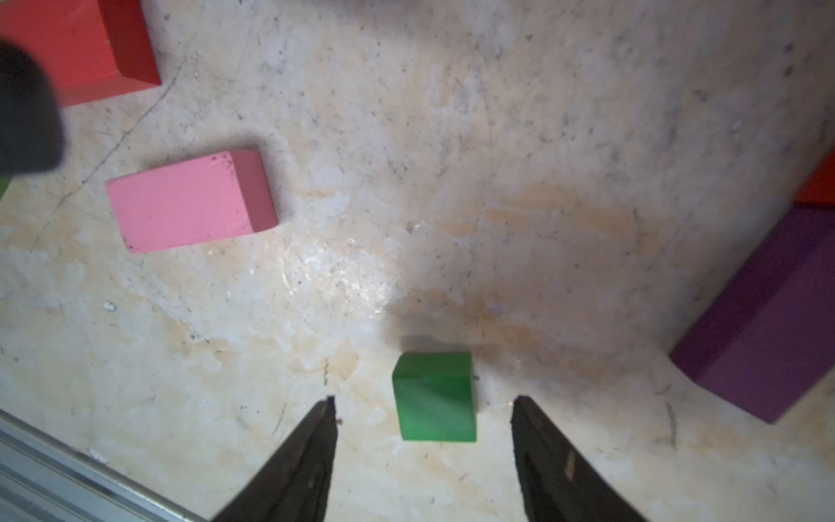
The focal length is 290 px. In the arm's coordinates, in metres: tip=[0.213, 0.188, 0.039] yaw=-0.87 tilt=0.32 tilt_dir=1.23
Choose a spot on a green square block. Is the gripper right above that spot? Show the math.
Green square block: pixel (430, 377)
Spot straight below the gripper: (428, 386)
Gap right in the image ≈ 0.000 m
Gap up in the image ≈ 0.004 m
Image right, in the arm's axes = (cos(yaw), sin(yaw)) = (cos(-0.87), sin(-0.87)) = (0.645, -0.764)
Image up, in the arm's axes = (-sin(yaw), cos(yaw)) = (0.764, 0.645)
Move = gap right × image right + gap up × image up = 0.000 × (0.645, -0.764) + 0.004 × (0.764, 0.645) = (0.003, 0.003) m
New position = tip + move = (0.213, 0.188) + (0.003, 0.003) = (0.216, 0.191) m
Length of the move = √(0.003² + 0.003²) = 0.004 m
Lined up (within 0.02 m)? 0.004 < 0.02, so yes
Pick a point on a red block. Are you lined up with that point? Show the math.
Red block: pixel (85, 38)
Spot straight below the gripper: (428, 386)
Gap right in the image ≈ -0.123 m
Gap up in the image ≈ 0.119 m
Image right, in the arm's axes = (cos(yaw), sin(yaw)) = (cos(-0.87), sin(-0.87)) = (0.645, -0.764)
Image up, in the arm's axes = (-sin(yaw), cos(yaw)) = (0.764, 0.645)
Move = gap right × image right + gap up × image up = -0.123 × (0.645, -0.764) + 0.119 × (0.764, 0.645) = (0.012, 0.171) m
New position = tip + move = (0.213, 0.188) + (0.012, 0.171) = (0.225, 0.359) m
Length of the move = √(0.012² + 0.171²) = 0.171 m
Lined up (within 0.02 m)? 0.171 ≥ 0.02, so no
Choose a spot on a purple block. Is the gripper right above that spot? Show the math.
Purple block: pixel (755, 350)
Spot straight below the gripper: (428, 386)
Gap right in the image ≈ 0.104 m
Gap up in the image ≈ 0.023 m
Image right, in the arm's axes = (cos(yaw), sin(yaw)) = (cos(-0.87), sin(-0.87)) = (0.645, -0.764)
Image up, in the arm's axes = (-sin(yaw), cos(yaw)) = (0.764, 0.645)
Move = gap right × image right + gap up × image up = 0.104 × (0.645, -0.764) + 0.023 × (0.764, 0.645) = (0.085, -0.065) m
New position = tip + move = (0.213, 0.188) + (0.085, -0.065) = (0.298, 0.123) m
Length of the move = √(0.085² + (-0.065)²) = 0.107 m
Lined up (within 0.02 m)? 0.107 ≥ 0.02, so no
